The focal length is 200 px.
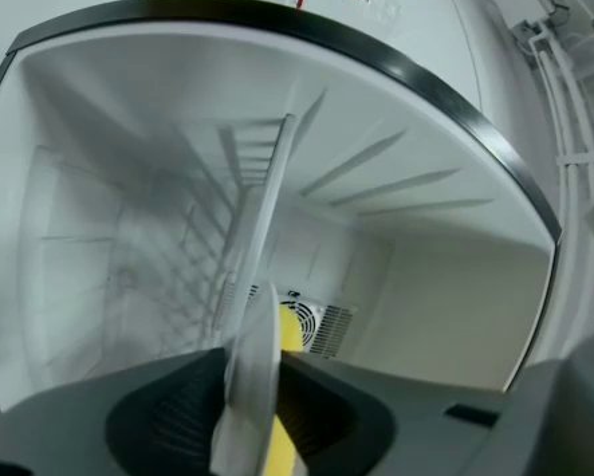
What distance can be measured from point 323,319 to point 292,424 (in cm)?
21.7

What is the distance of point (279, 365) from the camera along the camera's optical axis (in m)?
0.090

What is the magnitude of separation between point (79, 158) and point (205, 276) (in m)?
0.199

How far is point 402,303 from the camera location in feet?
0.865

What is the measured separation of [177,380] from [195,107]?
0.139 metres

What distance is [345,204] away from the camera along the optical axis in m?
0.230

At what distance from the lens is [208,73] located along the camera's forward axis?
71mm

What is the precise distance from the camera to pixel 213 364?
0.086 m

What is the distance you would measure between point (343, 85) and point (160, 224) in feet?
0.855

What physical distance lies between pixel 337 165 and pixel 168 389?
0.156 m

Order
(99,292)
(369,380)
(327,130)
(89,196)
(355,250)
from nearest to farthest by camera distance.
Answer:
(369,380), (327,130), (89,196), (99,292), (355,250)

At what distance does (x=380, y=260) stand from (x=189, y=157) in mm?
291

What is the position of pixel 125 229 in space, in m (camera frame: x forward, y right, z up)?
(0.202, -0.217, 0.014)

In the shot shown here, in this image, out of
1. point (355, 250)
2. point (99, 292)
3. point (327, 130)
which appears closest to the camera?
point (327, 130)

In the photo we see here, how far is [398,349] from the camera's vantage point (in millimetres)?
239

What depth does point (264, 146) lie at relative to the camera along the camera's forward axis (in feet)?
0.447

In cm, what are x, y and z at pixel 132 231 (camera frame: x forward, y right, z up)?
(21.3, -21.6, 1.2)

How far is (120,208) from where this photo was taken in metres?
0.182

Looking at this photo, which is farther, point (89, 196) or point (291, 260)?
point (291, 260)

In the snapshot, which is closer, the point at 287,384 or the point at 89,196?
the point at 287,384

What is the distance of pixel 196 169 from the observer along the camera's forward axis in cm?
22.7

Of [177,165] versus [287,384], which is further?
[177,165]

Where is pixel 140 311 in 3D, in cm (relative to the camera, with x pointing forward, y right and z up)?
(22.6, -22.5, -10.8)
